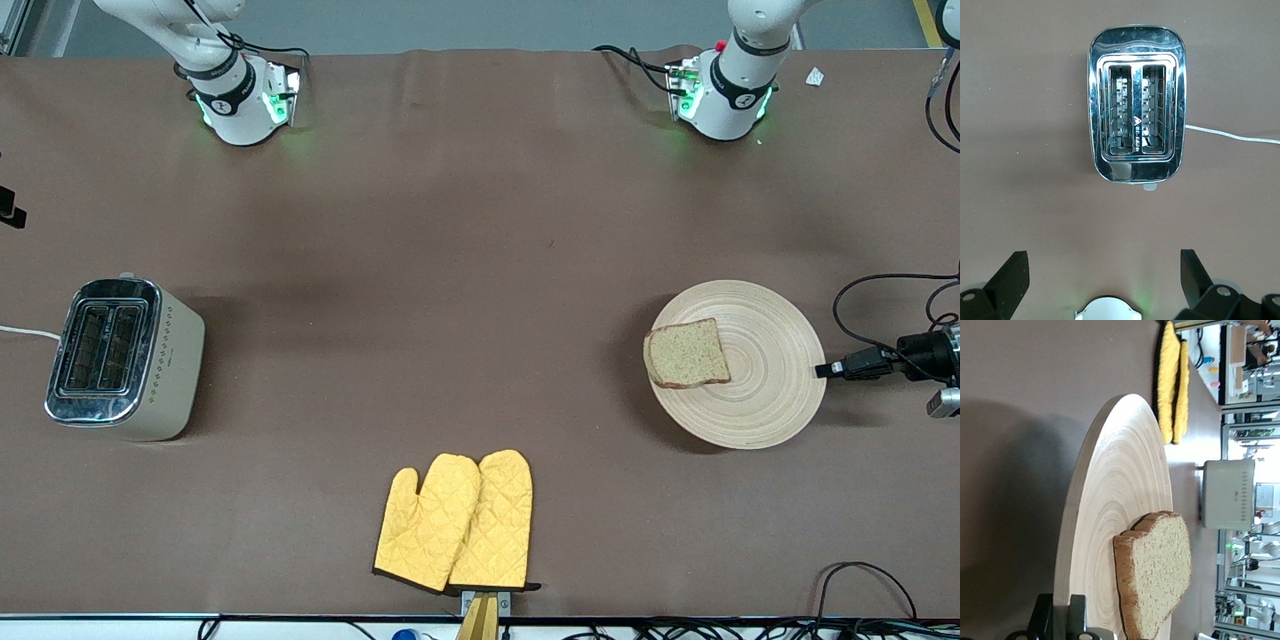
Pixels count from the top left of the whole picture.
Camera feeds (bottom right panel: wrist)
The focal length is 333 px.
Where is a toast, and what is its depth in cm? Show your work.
Location: (1156, 566)
Endpoints: (1149, 514), (1158, 630)
Size in the image = √((1158 - 1149)² + (630 - 514)²) = 116 px
Physical size ≈ 11.7 cm
Depth = focal length · physical size / size in the image = 333 · 11.7 / 116 = 33.6 cm
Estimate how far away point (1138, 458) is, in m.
0.312
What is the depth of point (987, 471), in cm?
24.1
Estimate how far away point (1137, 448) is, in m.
0.305
